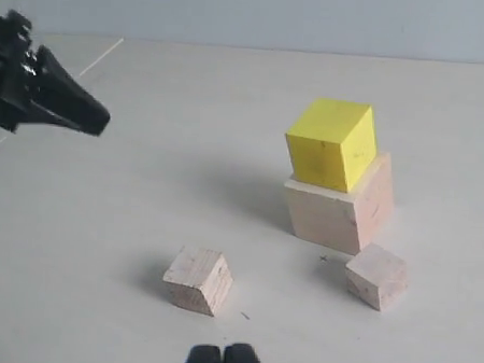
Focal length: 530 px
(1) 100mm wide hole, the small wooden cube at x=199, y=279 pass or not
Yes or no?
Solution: yes
